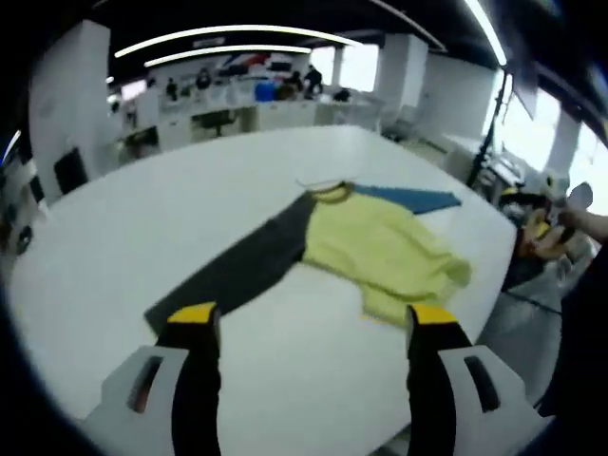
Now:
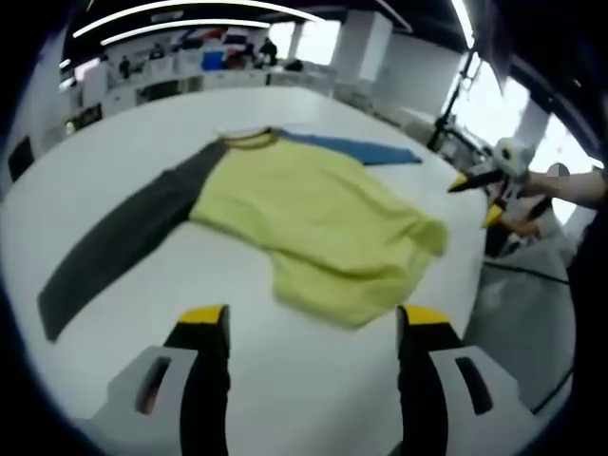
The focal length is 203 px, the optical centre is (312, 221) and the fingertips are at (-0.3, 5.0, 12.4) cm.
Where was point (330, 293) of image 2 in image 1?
[397, 311]
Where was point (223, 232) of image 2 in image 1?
[326, 269]
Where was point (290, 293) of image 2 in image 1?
[373, 312]
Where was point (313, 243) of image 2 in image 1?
[384, 278]
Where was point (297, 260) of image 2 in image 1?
[376, 289]
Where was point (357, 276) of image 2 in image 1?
[410, 299]
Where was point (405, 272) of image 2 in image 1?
[439, 297]
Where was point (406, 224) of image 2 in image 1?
[442, 263]
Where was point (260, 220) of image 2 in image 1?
[349, 261]
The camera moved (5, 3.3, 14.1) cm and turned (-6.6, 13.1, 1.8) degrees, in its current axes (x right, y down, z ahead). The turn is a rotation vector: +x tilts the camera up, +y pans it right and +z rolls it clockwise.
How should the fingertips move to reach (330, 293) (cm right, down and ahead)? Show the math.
In image 1: (397, 311)
Lens distortion: too large to triangulate
Estimated depth ≈ 19.3 cm
Right of the camera ≈ 1.8 cm
Down from the camera ≈ 7.1 cm
From the fingertips = (right, down, depth) − fingertips = (1.8, 7.1, 19.3) − (-0.3, 5.0, 12.4) = (2.1, 2.1, 6.9) cm
Would closing now pinch that exact spot? no
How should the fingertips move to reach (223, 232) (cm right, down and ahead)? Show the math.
In image 1: (326, 269)
Lens distortion: too large to triangulate
Estimated depth ≈ 21.6 cm
Right of the camera ≈ -10.1 cm
Down from the camera ≈ 1.2 cm
From the fingertips = (right, down, depth) − fingertips = (-10.1, 1.2, 21.6) − (-0.3, 5.0, 12.4) = (-9.8, -3.8, 9.2) cm
Would closing now pinch that exact spot? no
